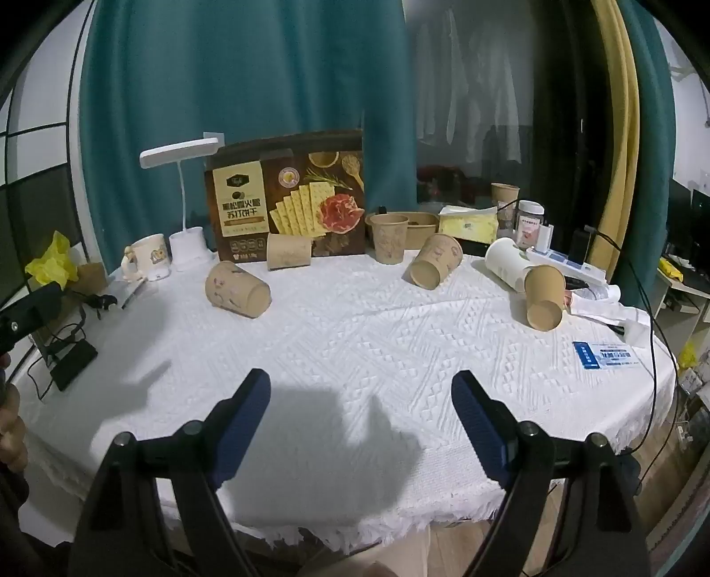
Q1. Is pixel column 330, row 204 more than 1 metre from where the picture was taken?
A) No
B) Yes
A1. A

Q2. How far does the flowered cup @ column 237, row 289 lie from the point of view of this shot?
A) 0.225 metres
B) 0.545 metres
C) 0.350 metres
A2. C

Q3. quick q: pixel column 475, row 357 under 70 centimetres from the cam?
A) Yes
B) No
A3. A

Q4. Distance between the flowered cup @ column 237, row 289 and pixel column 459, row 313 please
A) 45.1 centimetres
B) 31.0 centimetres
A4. B

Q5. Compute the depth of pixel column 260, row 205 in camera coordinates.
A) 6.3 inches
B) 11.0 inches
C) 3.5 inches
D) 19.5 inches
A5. D

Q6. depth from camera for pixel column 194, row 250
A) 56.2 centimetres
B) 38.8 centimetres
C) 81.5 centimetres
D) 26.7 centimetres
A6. A

